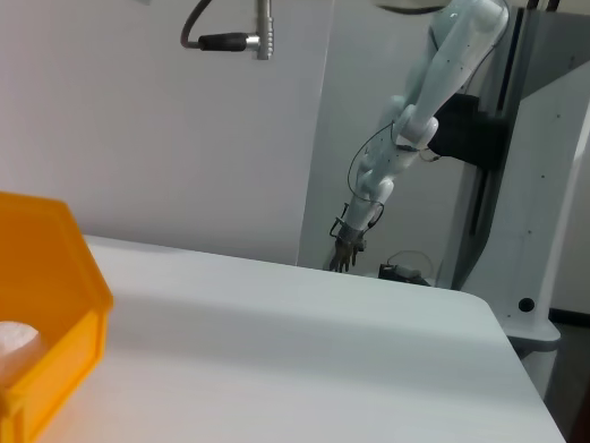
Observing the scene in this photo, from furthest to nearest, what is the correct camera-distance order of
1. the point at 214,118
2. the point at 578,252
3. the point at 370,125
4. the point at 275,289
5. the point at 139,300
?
1. the point at 578,252
2. the point at 370,125
3. the point at 214,118
4. the point at 275,289
5. the point at 139,300

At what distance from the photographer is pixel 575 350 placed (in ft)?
8.589

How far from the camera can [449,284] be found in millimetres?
2090

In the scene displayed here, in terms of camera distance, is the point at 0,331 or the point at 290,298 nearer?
the point at 0,331

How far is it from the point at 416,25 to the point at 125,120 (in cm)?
156.0

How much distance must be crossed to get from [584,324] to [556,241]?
1058 millimetres

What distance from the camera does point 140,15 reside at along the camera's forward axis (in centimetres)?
73.0

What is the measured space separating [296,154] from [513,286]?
1.338 metres

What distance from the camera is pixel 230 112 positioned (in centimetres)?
75.4

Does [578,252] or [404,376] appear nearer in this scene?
[404,376]

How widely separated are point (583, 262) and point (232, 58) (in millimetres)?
2318

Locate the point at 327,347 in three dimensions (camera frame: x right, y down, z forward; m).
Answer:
(0.027, 0.103, 0.560)

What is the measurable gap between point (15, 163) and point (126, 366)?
0.382 m

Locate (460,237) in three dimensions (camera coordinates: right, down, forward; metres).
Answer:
(0.489, 0.047, 2.052)

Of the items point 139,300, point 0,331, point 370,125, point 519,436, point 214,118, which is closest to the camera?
point 0,331

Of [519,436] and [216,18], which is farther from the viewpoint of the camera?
[216,18]

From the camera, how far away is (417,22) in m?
2.128

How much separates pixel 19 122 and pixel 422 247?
1.643 metres

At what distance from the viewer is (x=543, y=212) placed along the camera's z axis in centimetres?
187.0

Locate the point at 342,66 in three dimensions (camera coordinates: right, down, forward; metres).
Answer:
(0.147, -0.481, 2.161)

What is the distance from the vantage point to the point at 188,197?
2.550 feet

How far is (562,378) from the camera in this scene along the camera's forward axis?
2364 millimetres

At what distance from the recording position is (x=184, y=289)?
2.095ft
